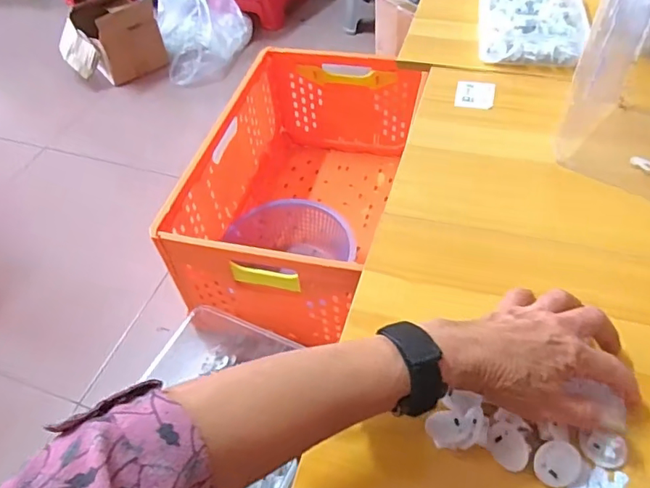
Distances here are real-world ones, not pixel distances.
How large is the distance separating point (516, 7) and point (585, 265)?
0.420 metres

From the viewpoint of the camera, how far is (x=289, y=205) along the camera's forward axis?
1.138 metres

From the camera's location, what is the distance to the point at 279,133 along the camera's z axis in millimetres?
1349

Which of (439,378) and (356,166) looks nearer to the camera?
(439,378)

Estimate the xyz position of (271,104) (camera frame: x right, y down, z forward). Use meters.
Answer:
(-0.133, -0.348, 1.258)

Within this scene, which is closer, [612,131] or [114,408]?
[114,408]

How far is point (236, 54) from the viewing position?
5.604ft

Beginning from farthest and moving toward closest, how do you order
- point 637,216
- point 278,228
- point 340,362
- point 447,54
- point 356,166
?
1. point 356,166
2. point 278,228
3. point 447,54
4. point 637,216
5. point 340,362

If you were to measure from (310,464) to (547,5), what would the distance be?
751 millimetres

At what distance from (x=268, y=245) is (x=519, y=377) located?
860 mm

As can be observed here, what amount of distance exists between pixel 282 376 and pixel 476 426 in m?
0.168

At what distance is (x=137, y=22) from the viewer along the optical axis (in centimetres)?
173.7

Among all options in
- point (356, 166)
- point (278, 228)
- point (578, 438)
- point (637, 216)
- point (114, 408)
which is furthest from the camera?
point (356, 166)

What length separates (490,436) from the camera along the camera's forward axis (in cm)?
39.1

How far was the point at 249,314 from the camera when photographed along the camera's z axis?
972 millimetres

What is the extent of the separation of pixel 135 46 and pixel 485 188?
60.70 inches

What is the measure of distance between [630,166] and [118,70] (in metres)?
1.530

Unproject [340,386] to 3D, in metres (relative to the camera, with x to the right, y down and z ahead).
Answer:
(0.010, 0.086, 0.313)

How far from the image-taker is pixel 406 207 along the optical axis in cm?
57.0

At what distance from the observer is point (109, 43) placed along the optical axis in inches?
61.08

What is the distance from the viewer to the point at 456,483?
1.295 feet

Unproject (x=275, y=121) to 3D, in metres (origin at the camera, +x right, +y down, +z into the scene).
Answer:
(-0.128, -0.317, 1.303)
